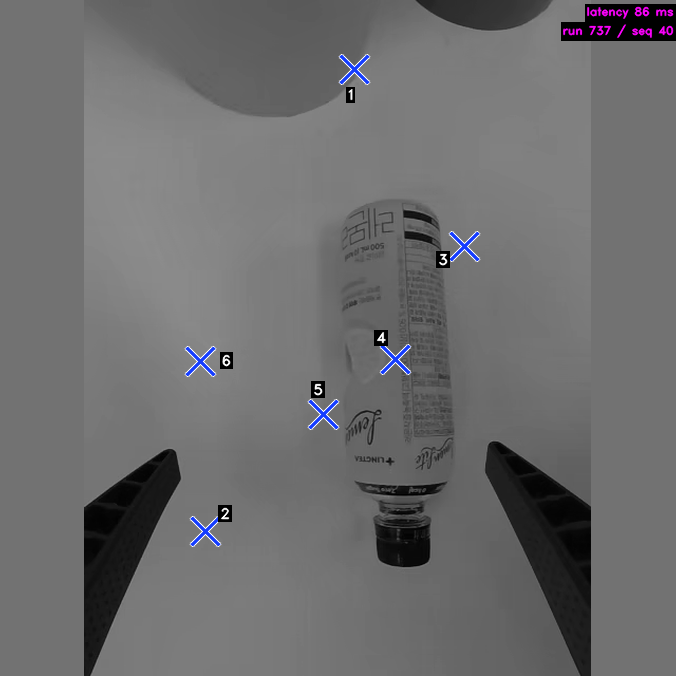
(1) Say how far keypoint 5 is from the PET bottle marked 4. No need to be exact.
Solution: about 0.07 metres
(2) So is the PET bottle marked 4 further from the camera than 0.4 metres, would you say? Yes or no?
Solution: no
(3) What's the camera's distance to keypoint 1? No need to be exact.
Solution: about 0.32 metres
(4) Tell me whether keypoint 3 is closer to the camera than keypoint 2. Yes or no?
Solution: no
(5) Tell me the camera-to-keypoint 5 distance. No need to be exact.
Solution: about 0.27 metres
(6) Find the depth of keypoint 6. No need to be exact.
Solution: about 0.27 metres
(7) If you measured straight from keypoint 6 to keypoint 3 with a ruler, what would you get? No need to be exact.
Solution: about 0.21 metres
